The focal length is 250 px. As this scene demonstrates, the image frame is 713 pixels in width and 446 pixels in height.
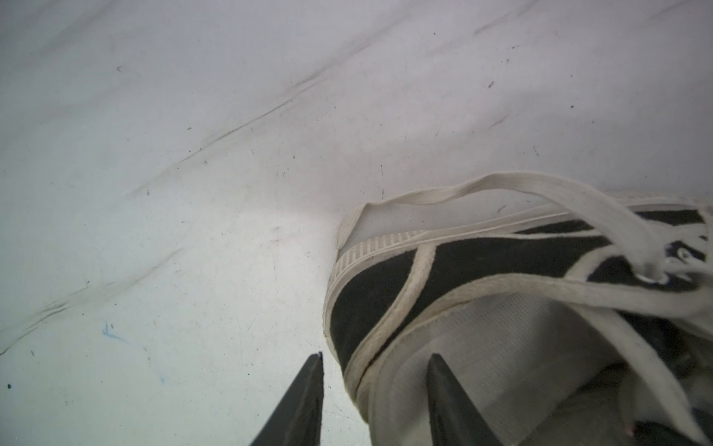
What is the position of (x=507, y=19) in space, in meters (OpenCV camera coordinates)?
(0.081, -0.110, 0.144)

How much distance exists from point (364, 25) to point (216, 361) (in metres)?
0.23

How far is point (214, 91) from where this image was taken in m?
0.16

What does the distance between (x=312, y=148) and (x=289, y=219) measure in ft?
0.15

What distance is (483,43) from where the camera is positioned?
14.6cm

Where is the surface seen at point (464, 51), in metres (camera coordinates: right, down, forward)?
(0.057, -0.095, 0.147)

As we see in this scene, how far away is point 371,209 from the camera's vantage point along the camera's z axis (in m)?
0.16

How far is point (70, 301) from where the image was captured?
182 millimetres

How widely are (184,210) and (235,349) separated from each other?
0.318ft

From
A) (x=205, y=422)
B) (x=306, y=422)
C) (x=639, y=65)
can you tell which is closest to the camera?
(x=306, y=422)

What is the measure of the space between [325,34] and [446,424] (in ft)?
0.61

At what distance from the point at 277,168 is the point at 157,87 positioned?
92 mm

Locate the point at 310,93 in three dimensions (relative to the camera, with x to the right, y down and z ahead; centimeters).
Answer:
(-3.5, -7.6, 15.6)

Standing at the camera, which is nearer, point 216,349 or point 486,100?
point 486,100

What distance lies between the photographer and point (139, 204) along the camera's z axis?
17.1cm

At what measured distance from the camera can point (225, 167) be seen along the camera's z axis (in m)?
0.16

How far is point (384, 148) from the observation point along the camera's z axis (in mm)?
156

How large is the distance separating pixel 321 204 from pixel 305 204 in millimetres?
10

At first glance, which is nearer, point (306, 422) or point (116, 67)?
point (306, 422)

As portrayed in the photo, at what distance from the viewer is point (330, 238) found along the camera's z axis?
16.4cm

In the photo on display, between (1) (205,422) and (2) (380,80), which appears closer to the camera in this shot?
(2) (380,80)

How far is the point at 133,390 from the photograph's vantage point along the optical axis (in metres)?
0.19

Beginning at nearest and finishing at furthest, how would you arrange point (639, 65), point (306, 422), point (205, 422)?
point (306, 422), point (639, 65), point (205, 422)
